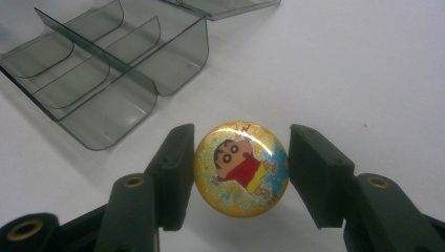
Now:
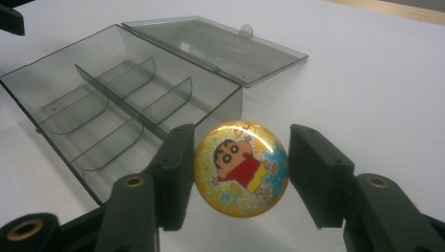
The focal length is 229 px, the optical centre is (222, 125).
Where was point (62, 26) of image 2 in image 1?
out of view
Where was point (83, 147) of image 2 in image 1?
[48, 90]
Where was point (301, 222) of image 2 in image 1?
hidden
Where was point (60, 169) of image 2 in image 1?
[24, 111]
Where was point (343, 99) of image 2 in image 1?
[313, 38]
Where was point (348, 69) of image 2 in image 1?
[321, 12]
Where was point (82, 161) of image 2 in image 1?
[44, 96]
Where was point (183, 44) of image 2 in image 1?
out of view
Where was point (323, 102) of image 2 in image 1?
[293, 42]
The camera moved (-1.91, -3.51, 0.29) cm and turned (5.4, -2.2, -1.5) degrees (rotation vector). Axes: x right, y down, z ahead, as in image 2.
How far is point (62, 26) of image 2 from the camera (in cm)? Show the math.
Same point in image 1: out of view, so can't triangulate
Depth by eye ≈ 36.1 cm
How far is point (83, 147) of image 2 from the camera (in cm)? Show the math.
Same point in image 1: (48, 90)
Lens distortion: small
Without the rotation = (48, 90) rotated by (-5.4, 2.2, 1.5) degrees = (64, 108)
Shift in y = 108 − 147 = -39 px
Pixels from centre = 108 − 125 = -17 px
Depth = (focal length × move down − pixels from centre × move ahead) / shift = (229 × (-3.51) − (-17) × 0.29) / (-39) = (-803.79 − (-4.93)) / (-39) = -798.86 / (-39) = 20.5 cm
